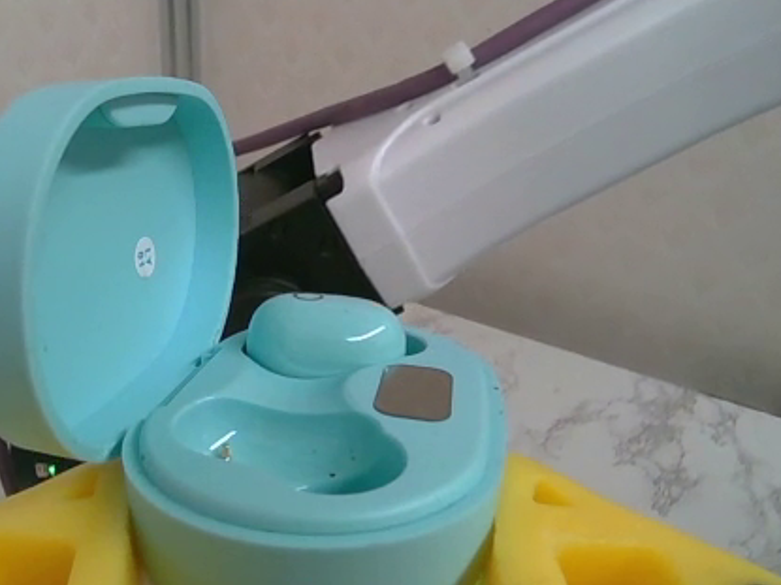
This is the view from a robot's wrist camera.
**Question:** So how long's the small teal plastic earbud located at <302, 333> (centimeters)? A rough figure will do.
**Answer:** 2 centimeters

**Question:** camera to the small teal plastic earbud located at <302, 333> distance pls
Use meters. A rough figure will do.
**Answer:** 0.10 meters

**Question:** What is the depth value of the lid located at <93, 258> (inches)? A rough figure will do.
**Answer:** 4 inches

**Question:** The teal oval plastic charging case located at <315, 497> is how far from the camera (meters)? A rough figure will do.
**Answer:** 0.06 meters

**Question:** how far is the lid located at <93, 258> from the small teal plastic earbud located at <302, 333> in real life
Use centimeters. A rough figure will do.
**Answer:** 3 centimeters

